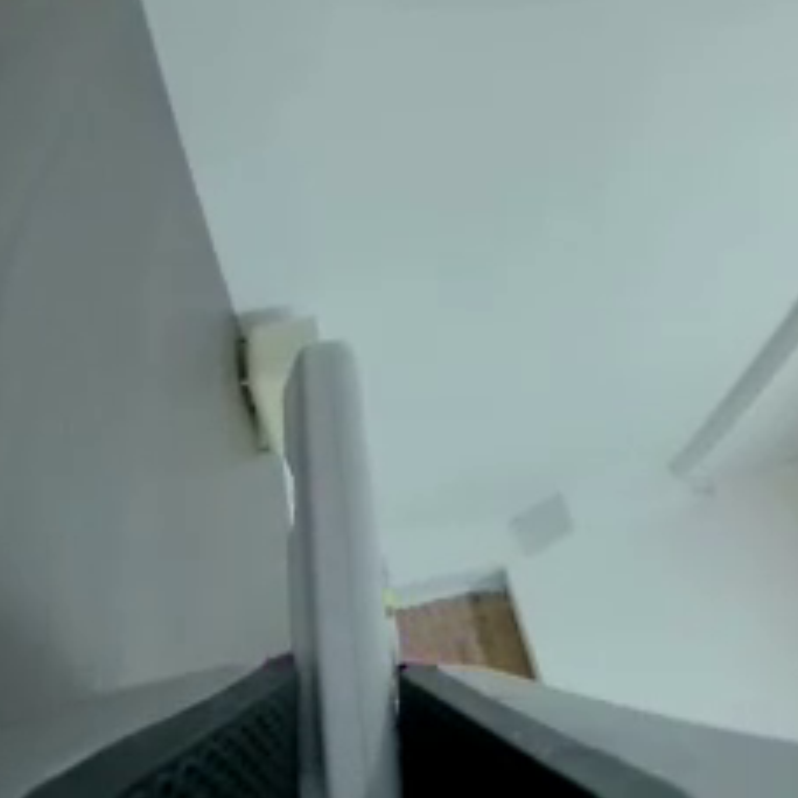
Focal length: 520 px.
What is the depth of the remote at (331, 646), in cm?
10.8
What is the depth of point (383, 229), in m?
0.779
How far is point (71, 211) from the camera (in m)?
0.271
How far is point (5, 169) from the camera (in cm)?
20.2
